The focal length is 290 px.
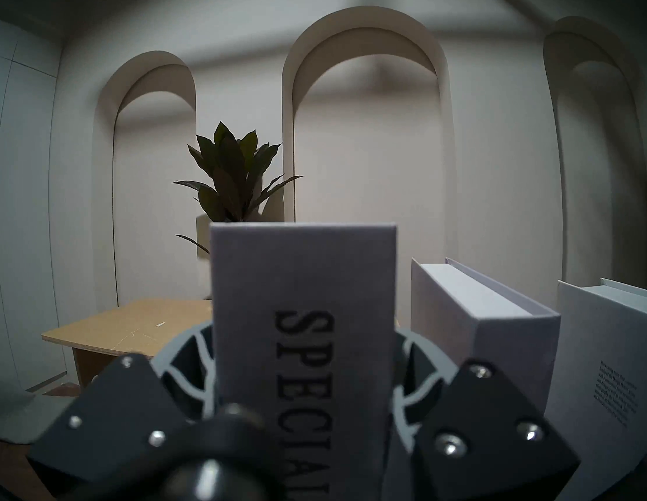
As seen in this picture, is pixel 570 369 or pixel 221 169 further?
pixel 221 169

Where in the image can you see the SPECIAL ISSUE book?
(303, 309)

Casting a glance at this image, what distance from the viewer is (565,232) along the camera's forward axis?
1354 millimetres

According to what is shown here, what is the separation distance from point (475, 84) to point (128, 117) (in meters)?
2.079

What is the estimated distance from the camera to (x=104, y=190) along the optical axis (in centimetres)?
165.5

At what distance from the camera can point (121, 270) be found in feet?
5.788

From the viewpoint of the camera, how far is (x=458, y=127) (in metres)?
1.225

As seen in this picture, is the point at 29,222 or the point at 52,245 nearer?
the point at 29,222

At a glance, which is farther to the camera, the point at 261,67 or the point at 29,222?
the point at 29,222

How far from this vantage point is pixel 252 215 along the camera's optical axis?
1.387 meters

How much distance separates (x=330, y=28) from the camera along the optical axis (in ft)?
4.480

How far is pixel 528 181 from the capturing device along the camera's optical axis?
1.195 m

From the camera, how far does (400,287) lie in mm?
1502

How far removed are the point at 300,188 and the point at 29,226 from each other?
70.26 inches

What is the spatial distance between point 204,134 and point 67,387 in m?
2.013

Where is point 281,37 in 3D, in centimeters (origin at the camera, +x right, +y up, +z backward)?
(-20.2, 108.4, -129.7)

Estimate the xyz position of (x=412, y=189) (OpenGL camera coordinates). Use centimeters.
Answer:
(45.8, 30.9, -145.1)

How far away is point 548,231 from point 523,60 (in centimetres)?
81.4
